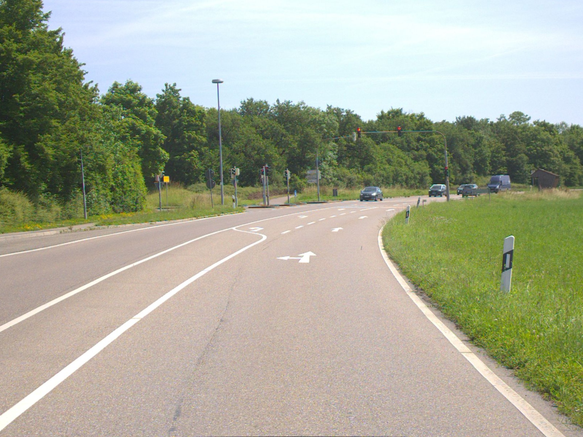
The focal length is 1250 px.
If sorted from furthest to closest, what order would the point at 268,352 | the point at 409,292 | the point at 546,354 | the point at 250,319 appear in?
the point at 409,292
the point at 250,319
the point at 268,352
the point at 546,354

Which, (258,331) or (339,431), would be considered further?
(258,331)

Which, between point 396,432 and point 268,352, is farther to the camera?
point 268,352

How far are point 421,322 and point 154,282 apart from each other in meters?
7.38

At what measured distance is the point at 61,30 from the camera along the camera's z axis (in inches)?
2511

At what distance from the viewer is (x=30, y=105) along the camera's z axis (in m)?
61.4

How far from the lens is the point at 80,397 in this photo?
9.22 metres

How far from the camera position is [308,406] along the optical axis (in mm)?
8797

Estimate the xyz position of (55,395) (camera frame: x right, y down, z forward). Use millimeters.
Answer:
(-1762, 1314, 9337)

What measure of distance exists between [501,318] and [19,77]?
2100 inches

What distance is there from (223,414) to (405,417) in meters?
1.25

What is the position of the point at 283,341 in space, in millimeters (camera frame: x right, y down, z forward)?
(-81, 1231, 12576)

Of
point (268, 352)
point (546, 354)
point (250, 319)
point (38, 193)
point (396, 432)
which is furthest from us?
point (38, 193)

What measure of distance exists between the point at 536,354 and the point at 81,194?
61438mm

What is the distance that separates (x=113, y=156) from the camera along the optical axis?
77113 mm

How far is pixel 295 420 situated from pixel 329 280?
13124 mm

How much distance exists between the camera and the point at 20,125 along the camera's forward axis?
206 ft

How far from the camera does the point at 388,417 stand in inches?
333

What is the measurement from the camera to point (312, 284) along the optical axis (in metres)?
20.6

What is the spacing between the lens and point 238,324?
1438 centimetres

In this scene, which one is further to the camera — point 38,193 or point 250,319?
point 38,193

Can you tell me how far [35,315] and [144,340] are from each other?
9.88 feet

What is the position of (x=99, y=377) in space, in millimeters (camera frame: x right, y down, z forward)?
(-1563, 1287, 10169)
